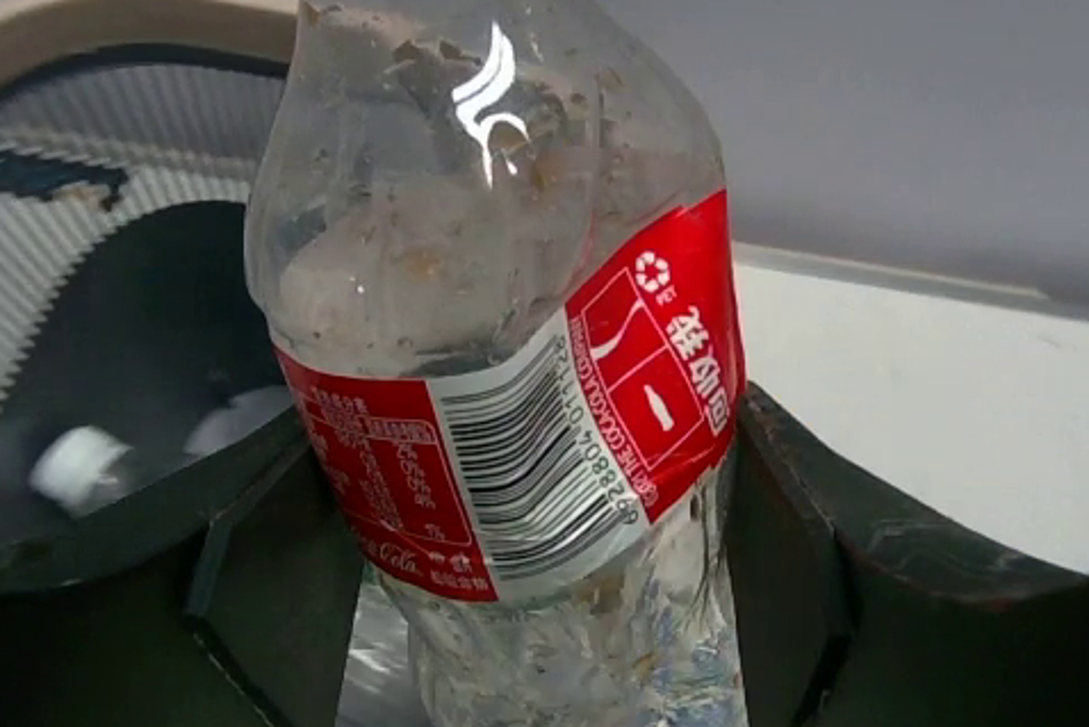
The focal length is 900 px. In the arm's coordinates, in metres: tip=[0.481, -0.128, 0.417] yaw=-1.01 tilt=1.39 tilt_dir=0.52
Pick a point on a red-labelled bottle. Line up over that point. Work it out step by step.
Red-labelled bottle: at (490, 240)
Going straight down, the gripper lands at: (549, 394)
Gap right in the image ≈ -0.015 m
Gap up in the image ≈ -0.005 m (measured in the arm's xy plane; from this camera angle, the point appears above the landing spot)
Image right, in the arm's axes = (cos(yaw), sin(yaw)) = (cos(-1.01), sin(-1.01)) = (0.532, -0.847)
Image up, in the arm's axes = (-sin(yaw), cos(yaw)) = (0.847, 0.532)
Move = gap right × image right + gap up × image up = -0.015 × (0.532, -0.847) + (-0.005) × (0.847, 0.532) = (-0.012, 0.010) m
Goal = tip + move = (0.481, -0.128) + (-0.012, 0.010) = (0.469, -0.118) m
Length of the move = √((-0.012)² + 0.010²) = 0.016 m
Lined up to begin with (within 0.02 m)? 0.016 < 0.02, so yes
